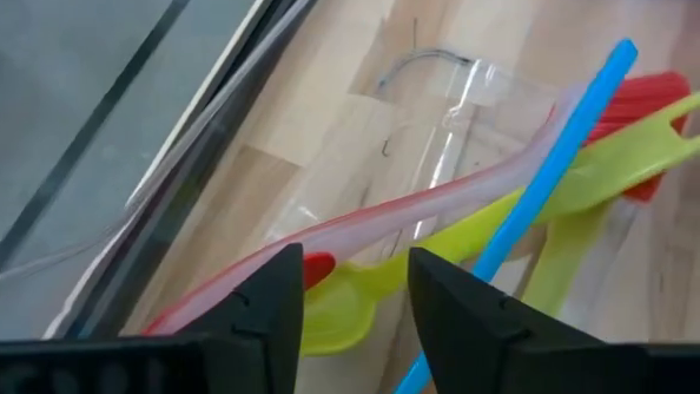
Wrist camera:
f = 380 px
For the arm to point straight at the yellow-green brush at (606, 175), its up/down shift in the gripper's own frame is 0.6 in up.
The off-center distance of the yellow-green brush at (606, 175) from the gripper centerline is 3.7 in to the right.
The yellow-green brush at (606, 175) lies ahead of the gripper tips, along the gripper axis, by 1.5 in.
